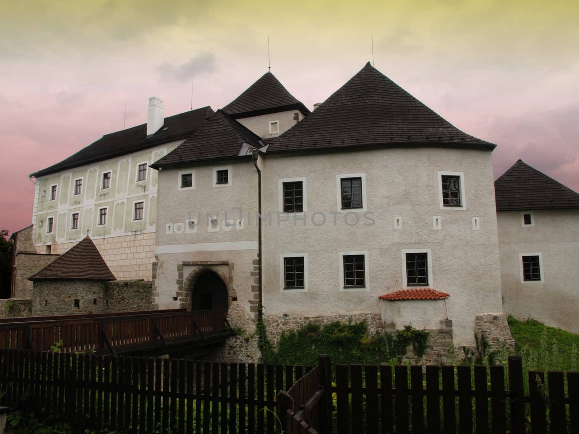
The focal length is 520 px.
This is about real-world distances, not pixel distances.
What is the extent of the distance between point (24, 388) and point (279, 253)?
38.3 ft

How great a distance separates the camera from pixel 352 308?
1774 cm

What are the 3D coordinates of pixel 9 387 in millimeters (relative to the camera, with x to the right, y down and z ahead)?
(-4192, 2553, 7742)

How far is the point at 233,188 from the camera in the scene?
19.6 metres

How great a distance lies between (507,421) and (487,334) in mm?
10168

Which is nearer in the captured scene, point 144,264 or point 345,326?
point 345,326

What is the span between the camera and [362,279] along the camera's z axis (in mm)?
17892

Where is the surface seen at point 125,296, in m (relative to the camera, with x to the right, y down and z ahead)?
(-8.06, 3.91, 25.53)

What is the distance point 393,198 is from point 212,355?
830 centimetres

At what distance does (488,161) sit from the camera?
1863 centimetres

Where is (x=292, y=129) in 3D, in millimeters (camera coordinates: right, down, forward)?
(115, -3348, 20021)

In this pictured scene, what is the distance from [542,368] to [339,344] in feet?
19.8

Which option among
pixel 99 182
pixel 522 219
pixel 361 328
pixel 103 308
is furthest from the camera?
pixel 99 182

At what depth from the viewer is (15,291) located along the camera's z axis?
33.2m

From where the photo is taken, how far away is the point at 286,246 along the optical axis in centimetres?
1866

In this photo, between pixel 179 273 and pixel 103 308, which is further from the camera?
pixel 103 308

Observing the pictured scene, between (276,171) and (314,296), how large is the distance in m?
4.81

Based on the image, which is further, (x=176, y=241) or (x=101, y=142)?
(x=101, y=142)

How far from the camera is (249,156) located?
1934cm

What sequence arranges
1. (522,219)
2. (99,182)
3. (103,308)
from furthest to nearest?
(99,182) > (103,308) > (522,219)

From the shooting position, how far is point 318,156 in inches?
749

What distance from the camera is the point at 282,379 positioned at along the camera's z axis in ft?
20.9

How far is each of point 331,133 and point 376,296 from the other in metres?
6.16
